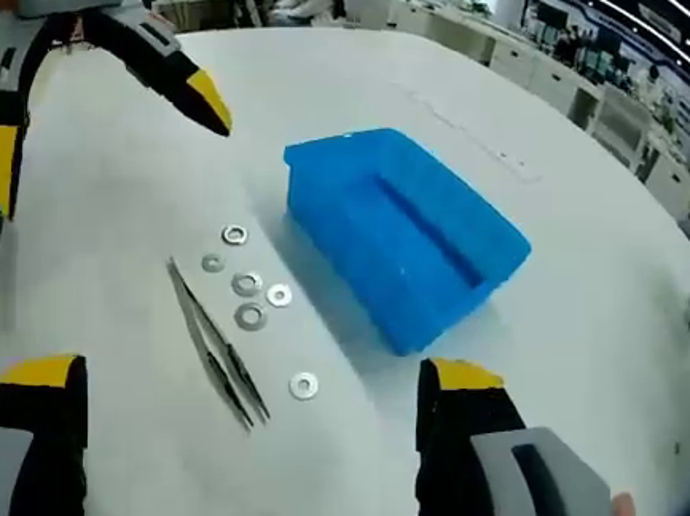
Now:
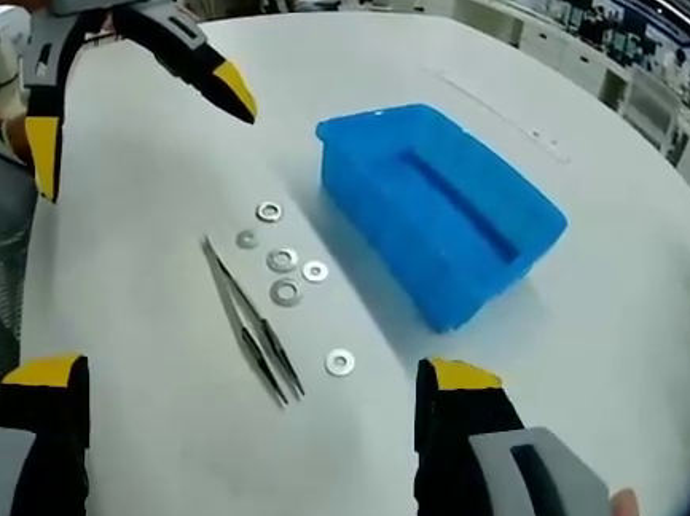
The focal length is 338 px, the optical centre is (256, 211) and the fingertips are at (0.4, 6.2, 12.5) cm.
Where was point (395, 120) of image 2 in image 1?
[363, 144]
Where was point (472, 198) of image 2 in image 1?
[437, 222]
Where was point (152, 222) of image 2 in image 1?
[117, 242]
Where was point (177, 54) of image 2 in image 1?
[149, 63]
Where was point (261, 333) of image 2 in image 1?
[226, 358]
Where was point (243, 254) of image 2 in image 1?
[208, 277]
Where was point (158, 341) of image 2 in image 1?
[125, 363]
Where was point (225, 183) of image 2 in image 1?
[191, 205]
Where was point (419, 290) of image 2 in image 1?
[383, 314]
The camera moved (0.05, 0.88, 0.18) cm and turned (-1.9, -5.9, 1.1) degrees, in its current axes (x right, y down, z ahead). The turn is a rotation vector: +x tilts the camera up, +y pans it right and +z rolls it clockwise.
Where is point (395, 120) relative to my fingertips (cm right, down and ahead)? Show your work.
Same point in image 1: (363, 144)
Lens distortion: too large to triangulate
Estimated depth ≈ 26.4 cm
Right of the camera ≈ 11.9 cm
Down from the camera ≈ -7.9 cm
From the fingertips = (right, down, depth) - fingertips = (11.9, -7.9, 26.4) - (0.4, 6.2, 12.5) = (11.5, -14.1, 13.9) cm
Is that point where the fingertips would close? no
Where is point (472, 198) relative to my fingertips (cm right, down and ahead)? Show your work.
Same point in image 1: (437, 222)
Lens distortion: too large to triangulate
Estimated depth ≈ 23.9 cm
Right of the camera ≈ 17.9 cm
Down from the camera ≈ -1.1 cm
From the fingertips = (right, down, depth) - fingertips = (17.9, -1.1, 23.9) - (0.4, 6.2, 12.5) = (17.5, -7.3, 11.4) cm
Is that point where the fingertips would close? no
